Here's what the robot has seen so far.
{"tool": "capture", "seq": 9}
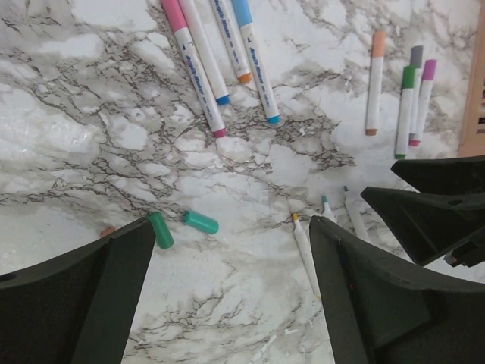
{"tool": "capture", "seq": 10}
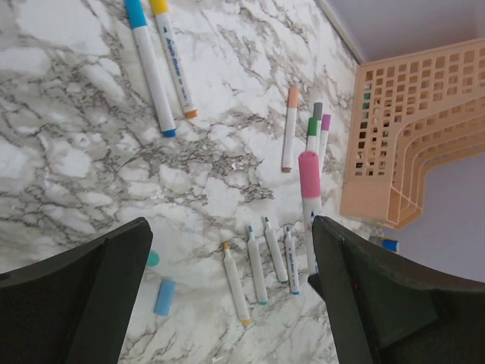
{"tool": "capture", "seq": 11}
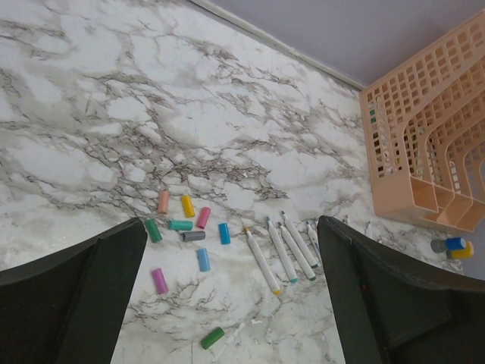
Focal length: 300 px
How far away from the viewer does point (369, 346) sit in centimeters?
9.1 centimeters
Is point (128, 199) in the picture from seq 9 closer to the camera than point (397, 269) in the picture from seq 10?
nope
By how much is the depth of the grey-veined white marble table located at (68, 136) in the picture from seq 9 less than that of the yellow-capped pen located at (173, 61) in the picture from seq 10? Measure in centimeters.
5.4 centimeters
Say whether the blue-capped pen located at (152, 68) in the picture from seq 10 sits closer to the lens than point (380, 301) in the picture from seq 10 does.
nope
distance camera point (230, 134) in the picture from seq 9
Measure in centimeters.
27.7 centimeters
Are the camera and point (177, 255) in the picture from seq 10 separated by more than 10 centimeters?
yep
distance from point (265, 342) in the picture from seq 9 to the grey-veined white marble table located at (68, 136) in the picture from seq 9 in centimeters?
27.4 centimeters
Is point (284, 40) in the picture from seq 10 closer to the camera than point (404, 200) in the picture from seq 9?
nope
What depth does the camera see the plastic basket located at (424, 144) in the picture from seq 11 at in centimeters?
65.2 centimeters
